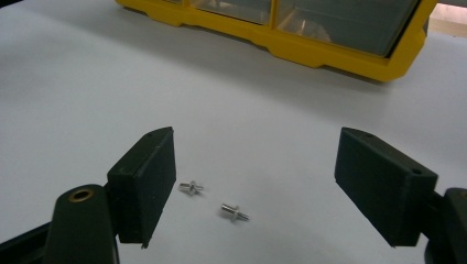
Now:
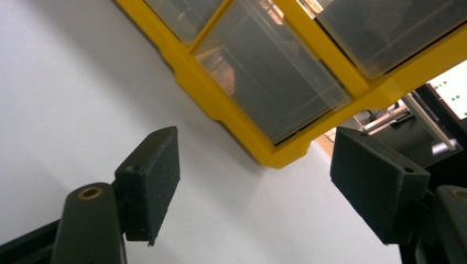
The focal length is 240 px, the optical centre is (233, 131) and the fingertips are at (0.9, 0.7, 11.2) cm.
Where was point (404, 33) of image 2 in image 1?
out of view
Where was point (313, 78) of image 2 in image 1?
out of view
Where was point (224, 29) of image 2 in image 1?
out of view
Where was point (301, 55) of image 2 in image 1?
out of view
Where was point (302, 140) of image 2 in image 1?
[410, 34]
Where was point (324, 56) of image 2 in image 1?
out of view
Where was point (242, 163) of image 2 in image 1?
[361, 89]
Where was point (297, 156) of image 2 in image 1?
[415, 53]
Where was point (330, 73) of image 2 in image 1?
out of view
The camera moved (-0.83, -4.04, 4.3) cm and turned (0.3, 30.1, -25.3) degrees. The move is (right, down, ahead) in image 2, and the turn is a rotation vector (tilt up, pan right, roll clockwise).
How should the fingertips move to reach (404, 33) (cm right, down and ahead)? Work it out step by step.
Same point in image 1: out of view, so can't triangulate
Estimated depth: about 15.4 cm
Right of the camera: about 11.1 cm
Down from the camera: about -6.4 cm
From the fingertips = (right, down, depth) - fingertips = (11.1, -6.4, 15.4) - (0.9, 0.7, 11.2) = (10.2, -7.1, 4.2) cm
Between the fingers? no
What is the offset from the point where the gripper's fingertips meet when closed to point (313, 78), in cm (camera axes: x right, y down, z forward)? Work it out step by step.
Same point in image 1: out of view, so can't triangulate
Estimated depth: about 17.8 cm
Right of the camera = (x - centre x) * depth / focal length = (313 - 233) * 17.8 / 240 = 5.9 cm
Down from the camera = (y - centre y) * depth / focal length = (78 - 131) * 17.8 / 240 = -3.9 cm
From the fingertips = (right, down, depth) - fingertips = (5.9, -3.9, 17.8) - (0.9, 0.7, 11.2) = (5.0, -4.6, 6.6) cm
Between the fingers? no
